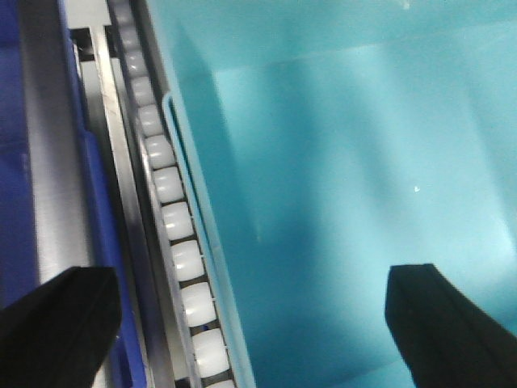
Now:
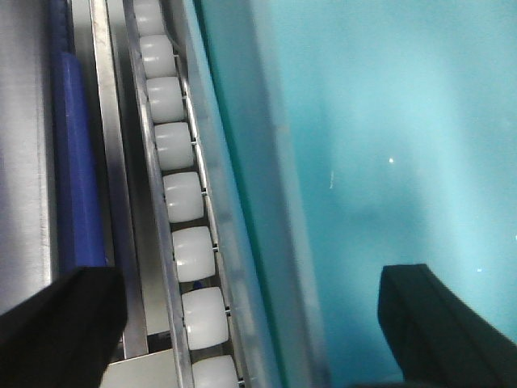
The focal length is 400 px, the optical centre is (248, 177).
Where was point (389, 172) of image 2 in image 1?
[335, 222]
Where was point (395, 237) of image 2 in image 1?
[343, 269]
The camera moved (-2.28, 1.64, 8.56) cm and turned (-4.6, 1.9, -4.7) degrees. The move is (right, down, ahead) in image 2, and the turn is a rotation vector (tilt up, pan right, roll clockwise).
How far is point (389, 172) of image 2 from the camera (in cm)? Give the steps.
Match in image 1: (335, 222)
Lens distortion: small
Corrected for the turn = (335, 222) rotated by (4.6, -1.9, 4.7) degrees = (318, 196)
Disparity in x = 318 - 389 = -71 px
Pixels from centre = 318 - 248 = 70 px
Depth = (focal length * move right - pixels from centre * move ahead) / disparity = (400 * (-2.28) - 70 * 8.56) / (-71) = (-912 - 599.2) / (-71) = -1511.2 / (-71) = 21.3 cm
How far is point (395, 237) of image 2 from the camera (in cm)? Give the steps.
Match in image 1: (343, 269)
Lens distortion: small
Corrected for the turn = (343, 269) rotated by (4.6, -1.9, 4.7) degrees = (321, 242)
Disparity in x = 321 - 395 = -74 px
Pixels from centre = 321 - 248 = 73 px
Depth = (focal length * move right - pixels from centre * move ahead) / disparity = (400 * (-2.28) - 73 * 8.56) / (-74) = (-912 - 624.88) / (-74) = -1536.88 / (-74) = 20.8 cm
